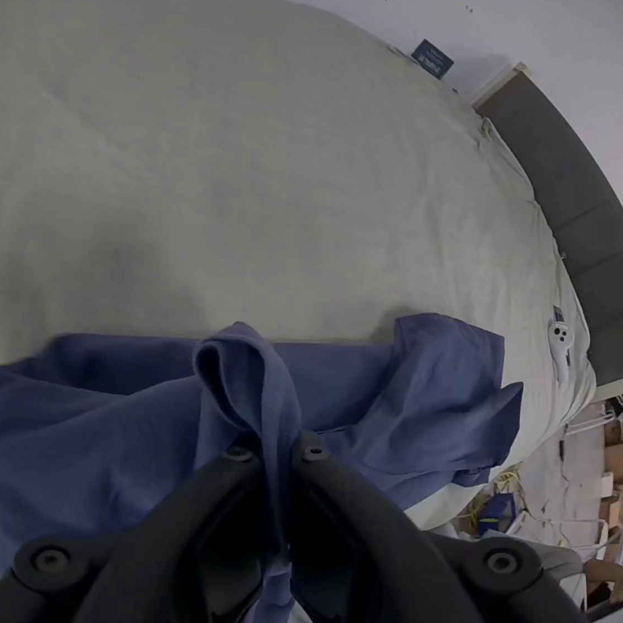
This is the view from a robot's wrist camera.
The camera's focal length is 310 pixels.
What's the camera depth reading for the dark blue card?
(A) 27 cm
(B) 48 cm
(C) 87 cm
(C) 87 cm
